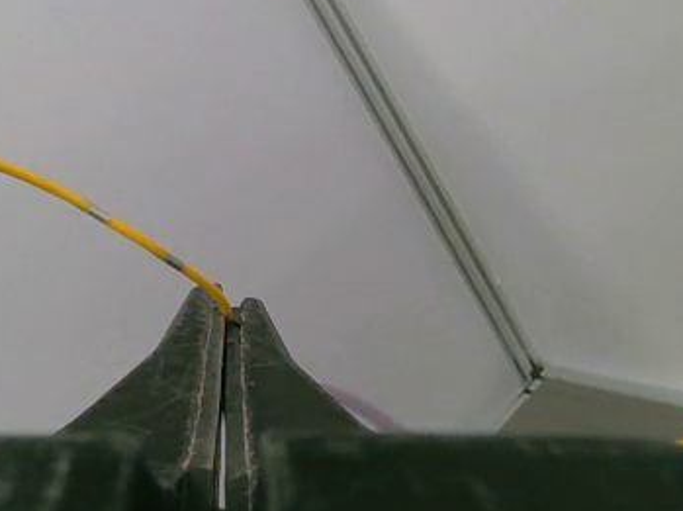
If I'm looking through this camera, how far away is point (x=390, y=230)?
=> 1.06 m.
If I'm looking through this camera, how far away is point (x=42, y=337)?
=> 0.80 m.
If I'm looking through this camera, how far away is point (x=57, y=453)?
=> 0.03 m.
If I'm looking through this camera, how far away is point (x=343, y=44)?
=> 0.99 m.
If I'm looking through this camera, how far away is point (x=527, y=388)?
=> 1.16 m.
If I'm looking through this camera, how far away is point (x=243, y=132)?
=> 0.93 m.
